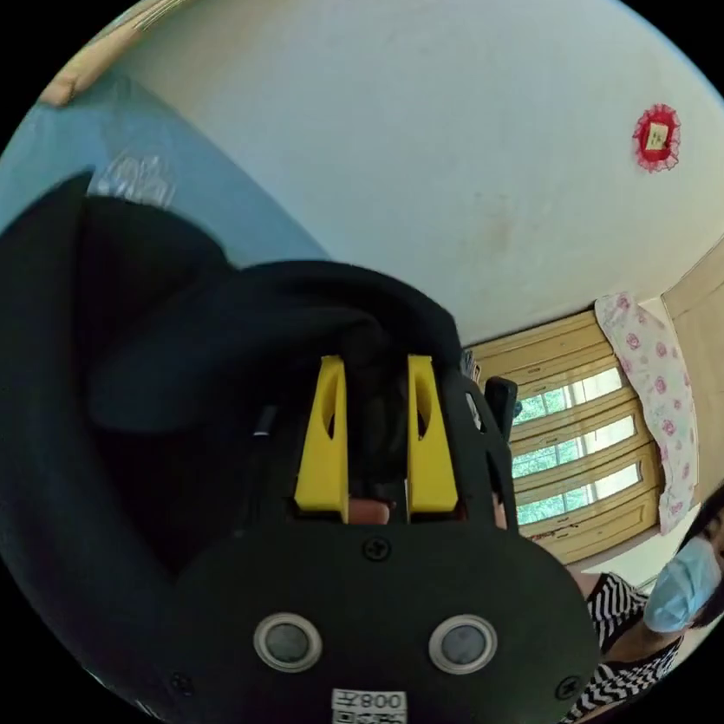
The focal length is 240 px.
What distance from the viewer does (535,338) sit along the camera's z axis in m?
1.821

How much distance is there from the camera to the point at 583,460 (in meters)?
1.436

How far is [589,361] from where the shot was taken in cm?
154.5

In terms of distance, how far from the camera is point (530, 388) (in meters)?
1.785

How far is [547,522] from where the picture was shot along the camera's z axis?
4.814 ft

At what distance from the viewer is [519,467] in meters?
1.722

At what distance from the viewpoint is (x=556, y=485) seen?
151.6 centimetres

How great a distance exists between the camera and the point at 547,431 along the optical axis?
166.4 cm

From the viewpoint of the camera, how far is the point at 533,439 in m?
1.713
